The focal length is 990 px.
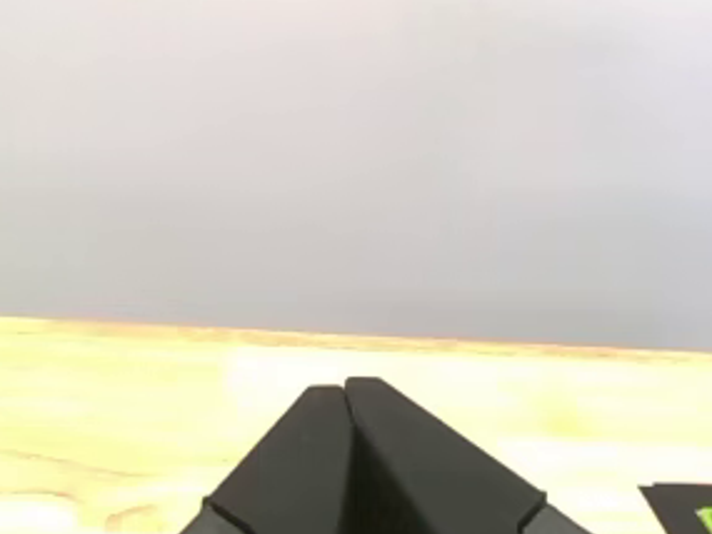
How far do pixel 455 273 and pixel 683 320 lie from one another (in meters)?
0.265

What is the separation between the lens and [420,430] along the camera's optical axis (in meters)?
0.092

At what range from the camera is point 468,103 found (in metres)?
1.006

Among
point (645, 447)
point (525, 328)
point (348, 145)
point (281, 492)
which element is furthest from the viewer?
point (525, 328)

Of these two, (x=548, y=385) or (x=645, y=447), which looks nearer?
(x=645, y=447)

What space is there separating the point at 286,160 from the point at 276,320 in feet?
0.596

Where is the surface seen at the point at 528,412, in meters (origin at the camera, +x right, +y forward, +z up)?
(0.080, 0.476, -0.069)

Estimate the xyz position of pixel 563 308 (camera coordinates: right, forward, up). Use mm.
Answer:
(224, 1110, -45)

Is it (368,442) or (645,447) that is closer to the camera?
(368,442)

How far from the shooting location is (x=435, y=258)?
1.070 metres

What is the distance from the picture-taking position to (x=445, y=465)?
8.4 cm

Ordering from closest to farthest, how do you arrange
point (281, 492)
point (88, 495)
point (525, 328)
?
1. point (281, 492)
2. point (88, 495)
3. point (525, 328)

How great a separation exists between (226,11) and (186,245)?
0.249 m

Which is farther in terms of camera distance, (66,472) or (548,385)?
(548,385)

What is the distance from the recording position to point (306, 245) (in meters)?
1.047

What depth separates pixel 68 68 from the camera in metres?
0.944

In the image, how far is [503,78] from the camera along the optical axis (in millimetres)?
1000

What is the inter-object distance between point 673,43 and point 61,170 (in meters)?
0.627

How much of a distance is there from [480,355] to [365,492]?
0.442 m

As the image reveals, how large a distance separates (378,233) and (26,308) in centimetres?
38.8

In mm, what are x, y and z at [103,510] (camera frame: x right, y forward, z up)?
(-97, 370, -93)

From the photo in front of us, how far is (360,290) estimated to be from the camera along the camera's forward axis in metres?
1.074

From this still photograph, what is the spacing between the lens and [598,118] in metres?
1.028
